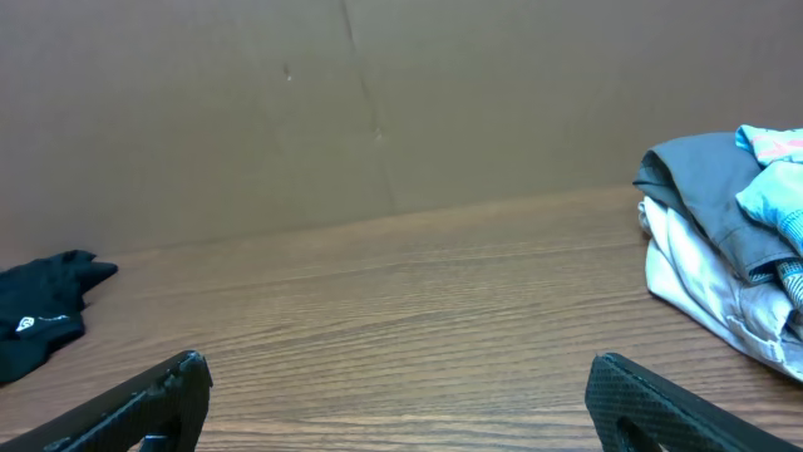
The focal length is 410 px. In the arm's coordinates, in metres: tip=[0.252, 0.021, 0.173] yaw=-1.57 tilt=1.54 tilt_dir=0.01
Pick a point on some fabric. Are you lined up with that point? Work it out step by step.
Fabric: pixel (698, 170)
Where the gripper would land if lowered vertically: below the image
Offset right in the image ≈ 0.247 m
Offset up in the image ≈ 0.272 m
Image right, in the arm's axes = (cos(yaw), sin(yaw)) = (cos(-1.57), sin(-1.57)) = (0.001, -1.000)
Image up, in the arm's axes = (-sin(yaw), cos(yaw)) = (1.000, 0.001)
Move = offset right * image right + offset up * image up = 0.247 * (0.001, -1.000) + 0.272 * (1.000, 0.001) = (0.272, -0.247) m
Target = tip + move = (0.252, 0.021) + (0.272, -0.247) = (0.524, -0.226) m
Length of the move = sqrt(0.272^2 + (-0.247)^2) = 0.367 m
Lined up (within 0.02 m)? 0.367 >= 0.02, so no
